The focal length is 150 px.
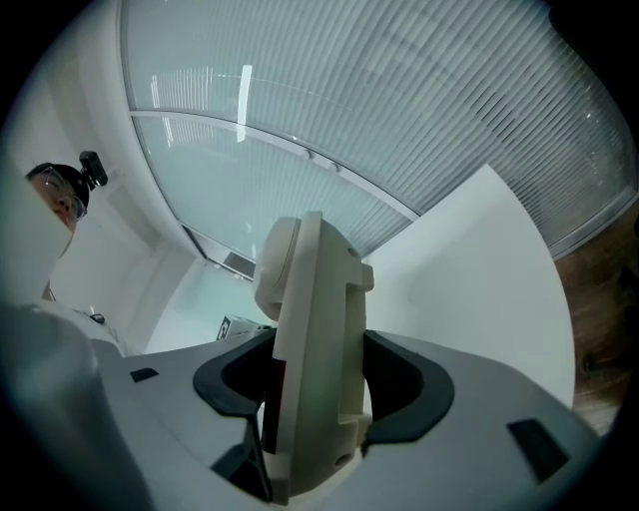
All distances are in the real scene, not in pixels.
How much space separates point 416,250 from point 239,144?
2.396ft

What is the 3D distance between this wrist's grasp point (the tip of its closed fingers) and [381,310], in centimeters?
39.7

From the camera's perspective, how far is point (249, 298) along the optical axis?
1.96 meters

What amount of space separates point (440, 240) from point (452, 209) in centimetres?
9.2

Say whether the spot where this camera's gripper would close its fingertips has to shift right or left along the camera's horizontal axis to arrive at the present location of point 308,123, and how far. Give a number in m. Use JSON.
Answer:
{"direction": "left", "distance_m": 0.029}

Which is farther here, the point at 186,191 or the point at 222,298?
the point at 222,298

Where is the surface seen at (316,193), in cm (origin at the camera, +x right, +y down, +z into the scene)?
(-1.6, -24.1, 56.9)

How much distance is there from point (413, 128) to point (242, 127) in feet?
1.79

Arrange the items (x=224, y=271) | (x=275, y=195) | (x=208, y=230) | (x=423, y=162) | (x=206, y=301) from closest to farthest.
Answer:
(x=423, y=162)
(x=275, y=195)
(x=208, y=230)
(x=206, y=301)
(x=224, y=271)

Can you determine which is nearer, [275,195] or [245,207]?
[275,195]

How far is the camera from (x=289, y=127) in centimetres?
38.7

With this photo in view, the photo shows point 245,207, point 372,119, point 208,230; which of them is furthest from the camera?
point 208,230

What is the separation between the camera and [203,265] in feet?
6.18

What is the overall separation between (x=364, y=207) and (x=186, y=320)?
2.41 metres

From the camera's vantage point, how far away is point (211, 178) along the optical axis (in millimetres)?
642

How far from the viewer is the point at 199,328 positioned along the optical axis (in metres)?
1.54

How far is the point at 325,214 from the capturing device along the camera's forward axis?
2.105 ft

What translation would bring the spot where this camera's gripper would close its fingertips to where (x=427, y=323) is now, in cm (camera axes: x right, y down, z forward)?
(23.5, 9.5, 15.6)

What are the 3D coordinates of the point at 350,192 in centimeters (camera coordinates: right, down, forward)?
(11.3, -22.6, 52.1)

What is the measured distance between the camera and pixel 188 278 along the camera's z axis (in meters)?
1.73

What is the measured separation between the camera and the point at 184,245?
5.663 feet

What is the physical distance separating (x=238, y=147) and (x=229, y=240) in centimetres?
83.0

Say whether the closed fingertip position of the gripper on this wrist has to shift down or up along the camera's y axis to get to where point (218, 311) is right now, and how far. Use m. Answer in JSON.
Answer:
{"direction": "down", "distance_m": 0.727}

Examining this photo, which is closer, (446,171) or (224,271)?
(446,171)

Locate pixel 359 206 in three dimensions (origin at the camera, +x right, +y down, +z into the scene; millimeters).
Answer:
(154, -186, 557)

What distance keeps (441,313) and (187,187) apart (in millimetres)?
1343

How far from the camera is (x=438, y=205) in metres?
0.36
